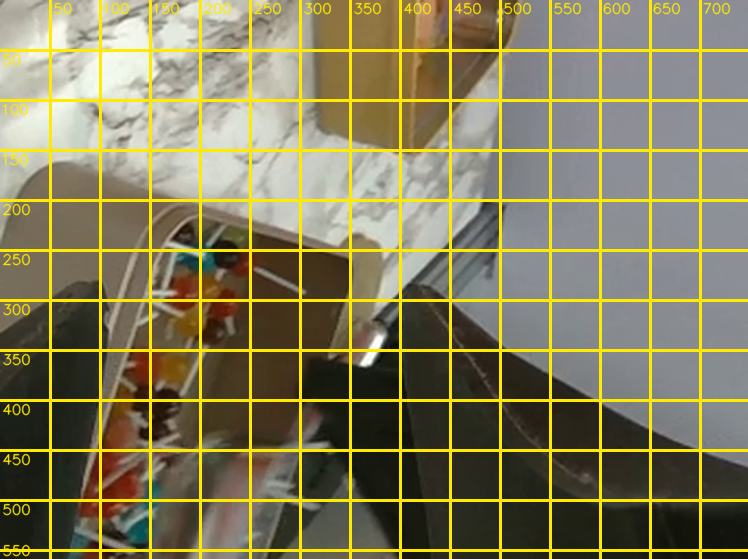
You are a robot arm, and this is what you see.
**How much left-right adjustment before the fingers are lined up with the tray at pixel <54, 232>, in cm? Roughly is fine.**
7 to the left

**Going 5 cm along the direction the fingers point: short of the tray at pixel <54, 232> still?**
Yes

